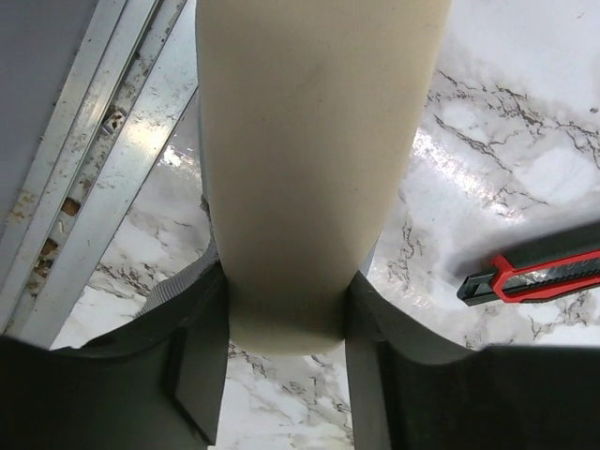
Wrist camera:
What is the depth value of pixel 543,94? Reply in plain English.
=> From the lens, pixel 543,94 is about 0.154m away.
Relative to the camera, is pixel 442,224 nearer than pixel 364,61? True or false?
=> False.
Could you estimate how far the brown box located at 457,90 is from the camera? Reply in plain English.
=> I can't see the brown box here.
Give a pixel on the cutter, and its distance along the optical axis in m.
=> 544,277, 0.185m
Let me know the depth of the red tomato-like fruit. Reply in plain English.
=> I can't find the red tomato-like fruit in this picture.
